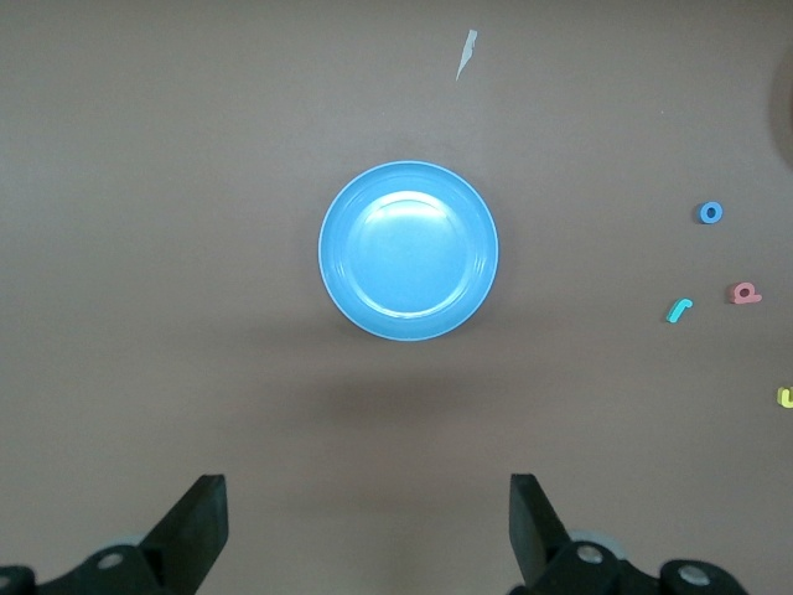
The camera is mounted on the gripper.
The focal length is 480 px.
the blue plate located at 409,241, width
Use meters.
Around 0.197 m across.
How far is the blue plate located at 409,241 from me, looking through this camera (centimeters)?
The blue plate located at 409,241 sits about 54.4 cm away.
